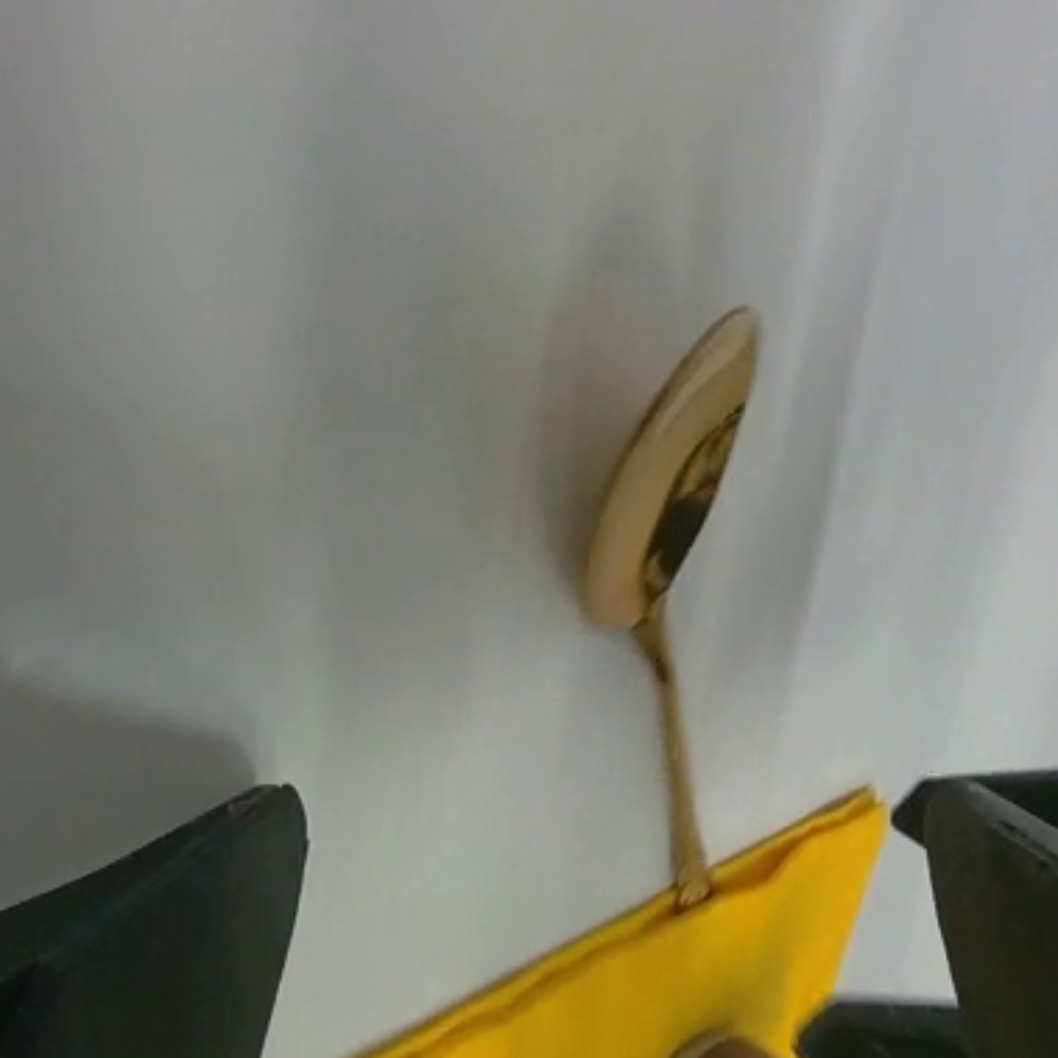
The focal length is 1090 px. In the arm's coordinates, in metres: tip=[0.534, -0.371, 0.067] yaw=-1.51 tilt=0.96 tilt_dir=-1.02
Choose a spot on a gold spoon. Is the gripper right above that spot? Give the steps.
Gold spoon: pixel (674, 467)
Where the gripper would land: (421, 725)
Gap right in the picture: about 0.053 m
Gap up in the picture: about 0.030 m
Picture right, in the arm's axes = (cos(yaw), sin(yaw)) = (cos(-1.51), sin(-1.51)) = (0.061, -0.998)
Picture up, in the arm's axes = (-sin(yaw), cos(yaw)) = (0.998, 0.061)
Move = gap right * picture right + gap up * picture up = 0.053 * (0.061, -0.998) + 0.030 * (0.998, 0.061) = (0.033, -0.051) m
Target = tip + move = (0.534, -0.371) + (0.033, -0.051) = (0.567, -0.422) m
Length of the move = sqrt(0.033^2 + (-0.051)^2) = 0.061 m
Lined up (within 0.02 m)? 0.061 >= 0.02, so no
